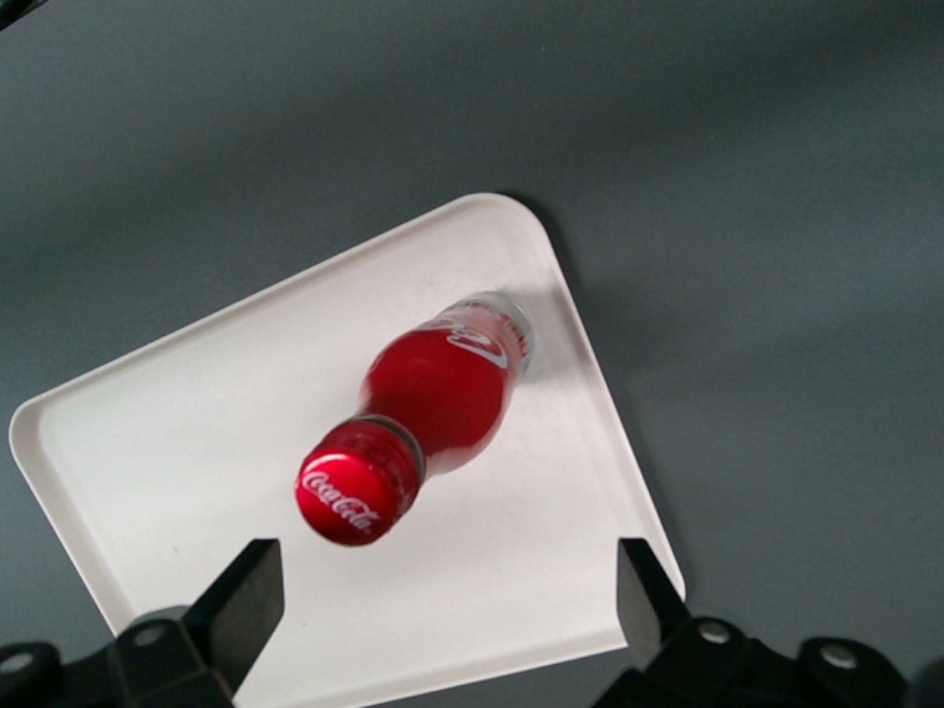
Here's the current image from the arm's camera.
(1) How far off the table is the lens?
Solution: approximately 29.7 cm
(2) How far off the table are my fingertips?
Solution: approximately 16.1 cm
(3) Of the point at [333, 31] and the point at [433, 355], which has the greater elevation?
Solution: the point at [433, 355]
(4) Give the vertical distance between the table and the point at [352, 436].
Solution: approximately 16.9 cm
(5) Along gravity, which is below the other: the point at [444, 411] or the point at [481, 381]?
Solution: the point at [481, 381]
